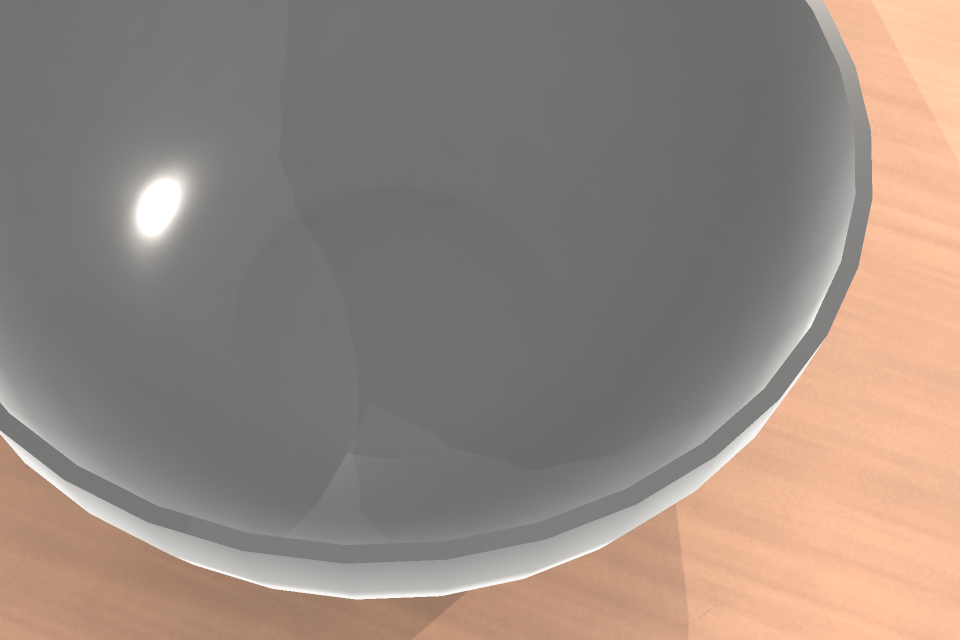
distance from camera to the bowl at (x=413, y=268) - 33.5 cm.
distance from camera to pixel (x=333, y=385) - 31.8 cm.
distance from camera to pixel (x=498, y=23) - 34.3 cm.
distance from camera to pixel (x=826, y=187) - 28.2 cm.
